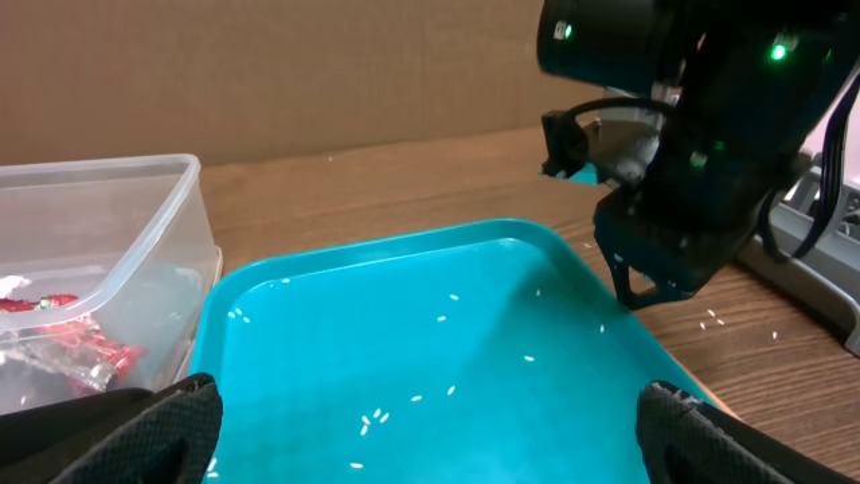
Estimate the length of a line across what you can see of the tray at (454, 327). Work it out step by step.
Real span ~ 31.3 cm
Opposite edges: (195, 350), (663, 350)
Span in the image = 663 - 195 = 468 px
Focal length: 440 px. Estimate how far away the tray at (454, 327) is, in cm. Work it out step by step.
Depth = focal length * real span / span in the image = 440 * 31.3 / 468 = 29.4 cm
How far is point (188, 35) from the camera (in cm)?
48.1
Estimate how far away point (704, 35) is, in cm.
19.1
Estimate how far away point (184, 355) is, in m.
0.305
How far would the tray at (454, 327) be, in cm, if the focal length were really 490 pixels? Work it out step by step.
Depth = focal length * real span / span in the image = 490 * 31.3 / 468 = 32.8 cm
